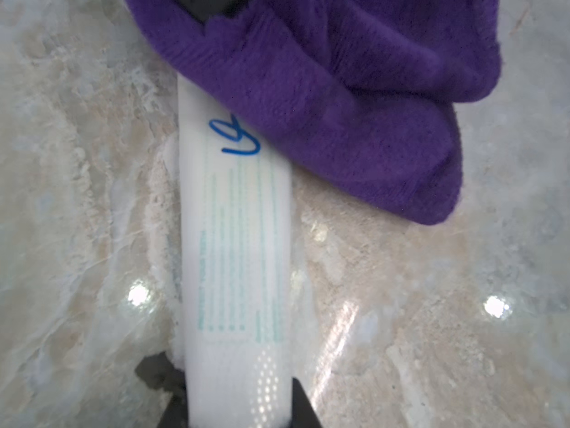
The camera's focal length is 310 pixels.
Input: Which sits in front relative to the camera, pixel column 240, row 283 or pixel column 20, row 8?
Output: Pixel column 240, row 283, it seems.
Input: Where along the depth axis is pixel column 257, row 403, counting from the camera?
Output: Depth: 7.5 cm.
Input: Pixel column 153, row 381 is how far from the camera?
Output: 9.2 cm, roughly.
